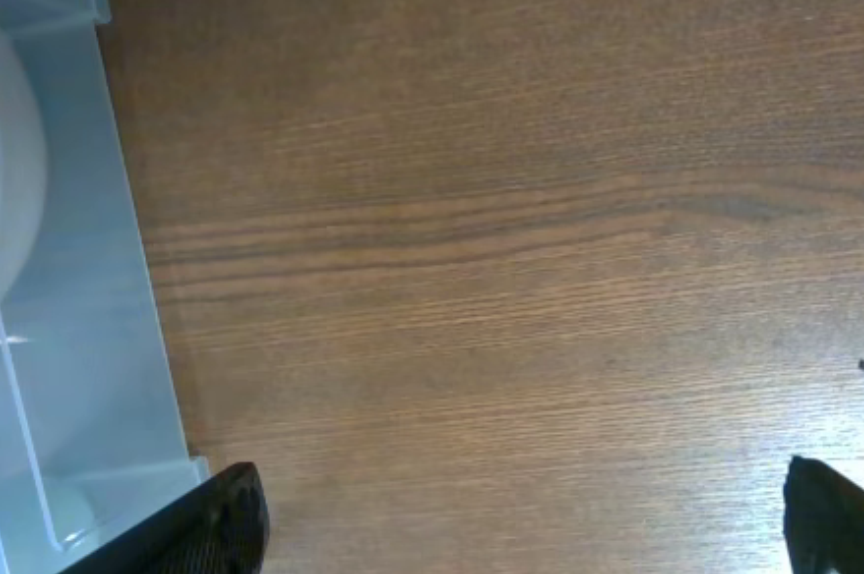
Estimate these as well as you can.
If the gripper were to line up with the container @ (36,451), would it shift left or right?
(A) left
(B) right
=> A
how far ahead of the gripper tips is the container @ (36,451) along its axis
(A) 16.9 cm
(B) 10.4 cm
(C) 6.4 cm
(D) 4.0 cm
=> A
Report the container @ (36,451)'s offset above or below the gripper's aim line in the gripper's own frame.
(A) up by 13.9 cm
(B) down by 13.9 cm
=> B
